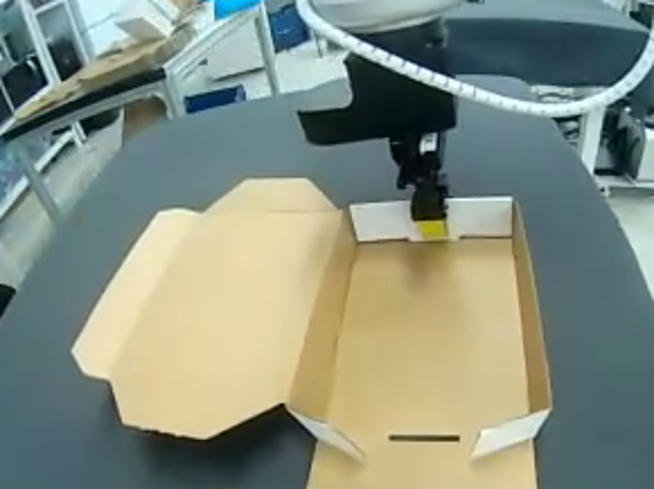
How far is point column 628, row 129 from where the picture was taken in cm?
Answer:
Roughly 143.6 centimetres from the viewpoint.
Point column 634, row 156 vs the box at column 418, row 348: is the first one nearer the camera?
Answer:
no
Between point column 287, row 289 and point column 183, row 203, which is nearer the lens?
Answer:
Point column 287, row 289 is nearer the lens.
How far does the camera sit from point column 407, row 129 in cm?
Answer:
Roughly 31.7 centimetres.
is point column 73, row 397 more distant from the lens than point column 522, row 46
Answer:
no
